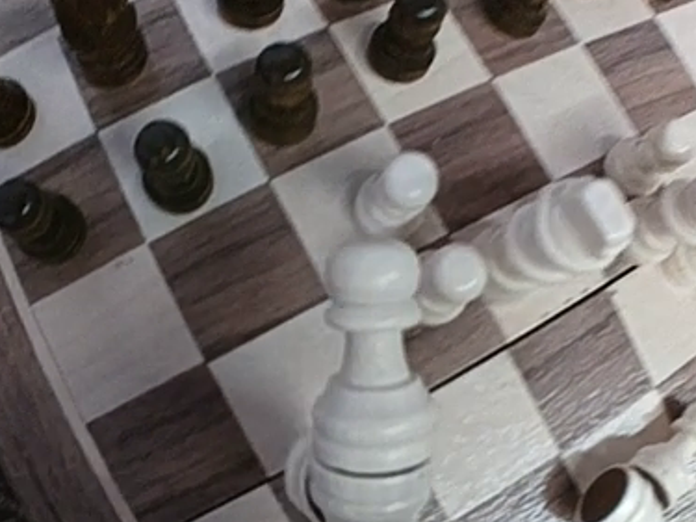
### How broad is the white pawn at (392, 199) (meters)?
That'd be about 0.012 meters.

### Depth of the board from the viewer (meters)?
It's about 0.132 meters away.

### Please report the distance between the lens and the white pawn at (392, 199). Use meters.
Its depth is about 0.118 meters.

